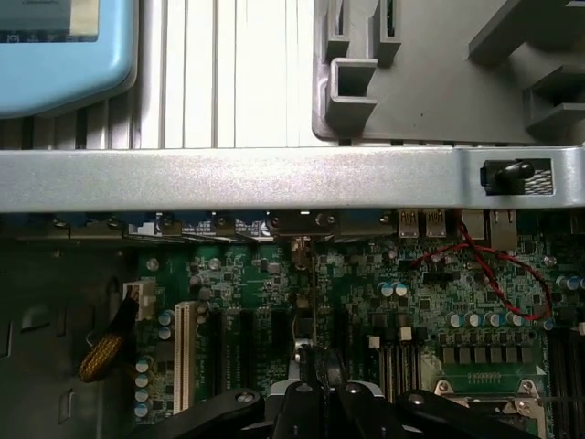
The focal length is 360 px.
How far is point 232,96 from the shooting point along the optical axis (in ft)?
0.884

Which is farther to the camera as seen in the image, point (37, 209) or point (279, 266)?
point (279, 266)

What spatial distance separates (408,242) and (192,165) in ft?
0.602

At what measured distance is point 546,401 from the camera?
235mm

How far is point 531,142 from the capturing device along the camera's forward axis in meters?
0.267

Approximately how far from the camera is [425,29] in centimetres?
27.1

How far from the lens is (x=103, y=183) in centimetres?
9.4

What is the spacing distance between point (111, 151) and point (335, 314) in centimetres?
18.1

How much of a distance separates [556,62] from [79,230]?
337 mm

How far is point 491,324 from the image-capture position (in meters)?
0.233

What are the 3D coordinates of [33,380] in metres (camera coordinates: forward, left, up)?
(0.154, 0.112, -0.068)

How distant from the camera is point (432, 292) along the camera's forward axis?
24.2cm

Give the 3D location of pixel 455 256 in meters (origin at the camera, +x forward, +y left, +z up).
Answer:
(0.243, -0.111, -0.022)

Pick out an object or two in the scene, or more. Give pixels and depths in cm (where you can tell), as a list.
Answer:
- gpu (312, 302)
- case (274, 178): 9.4 cm

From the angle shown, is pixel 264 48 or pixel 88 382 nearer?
pixel 88 382

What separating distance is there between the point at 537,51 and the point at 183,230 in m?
0.296

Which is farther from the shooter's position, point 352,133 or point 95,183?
point 352,133

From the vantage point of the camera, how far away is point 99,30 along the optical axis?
0.235 metres
